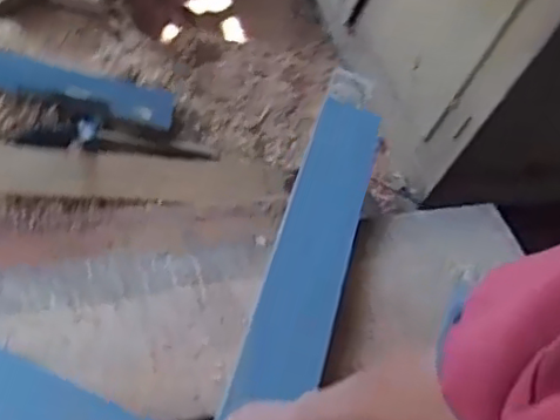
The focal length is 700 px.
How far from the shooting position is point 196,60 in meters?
1.687

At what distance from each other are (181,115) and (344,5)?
24.83 inches

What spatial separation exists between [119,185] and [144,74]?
0.989 ft

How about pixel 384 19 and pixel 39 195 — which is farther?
pixel 384 19

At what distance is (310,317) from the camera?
3.605 ft

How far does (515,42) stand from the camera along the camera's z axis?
1.392 metres

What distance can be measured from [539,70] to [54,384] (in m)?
1.079

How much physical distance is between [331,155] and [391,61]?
541 mm

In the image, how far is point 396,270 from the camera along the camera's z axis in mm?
1164

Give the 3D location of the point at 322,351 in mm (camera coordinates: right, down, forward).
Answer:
(52, 202, 1080)

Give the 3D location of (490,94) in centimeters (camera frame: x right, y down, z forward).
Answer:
(39.6, -23.4, 148.8)

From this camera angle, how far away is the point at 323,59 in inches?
77.85

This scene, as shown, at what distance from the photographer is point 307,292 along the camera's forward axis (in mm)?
1115

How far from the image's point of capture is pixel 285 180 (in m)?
1.665

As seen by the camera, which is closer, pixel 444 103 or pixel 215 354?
pixel 215 354

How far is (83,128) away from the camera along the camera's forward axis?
137.8 cm

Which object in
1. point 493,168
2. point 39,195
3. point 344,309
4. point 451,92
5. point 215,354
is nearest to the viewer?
point 215,354

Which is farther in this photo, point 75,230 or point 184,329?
point 75,230

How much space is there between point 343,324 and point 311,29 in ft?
3.813

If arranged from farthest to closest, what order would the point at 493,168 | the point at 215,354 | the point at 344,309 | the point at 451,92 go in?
the point at 493,168
the point at 451,92
the point at 344,309
the point at 215,354

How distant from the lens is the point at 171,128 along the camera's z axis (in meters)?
1.502

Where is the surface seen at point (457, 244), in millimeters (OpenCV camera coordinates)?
(261, 48, 1189)

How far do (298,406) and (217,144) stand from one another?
0.967 meters
